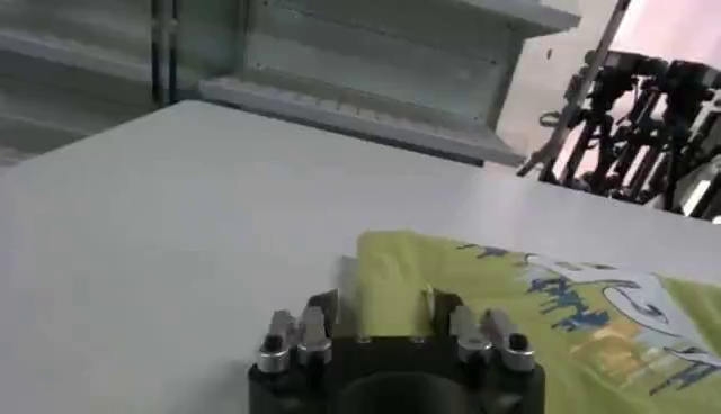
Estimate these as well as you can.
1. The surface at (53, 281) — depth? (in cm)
19.3 centimetres
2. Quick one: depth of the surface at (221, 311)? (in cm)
20.2 centimetres
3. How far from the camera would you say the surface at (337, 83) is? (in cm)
129.5 centimetres
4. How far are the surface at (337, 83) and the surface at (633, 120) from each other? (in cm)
89.9 centimetres
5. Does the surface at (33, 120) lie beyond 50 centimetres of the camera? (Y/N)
Y
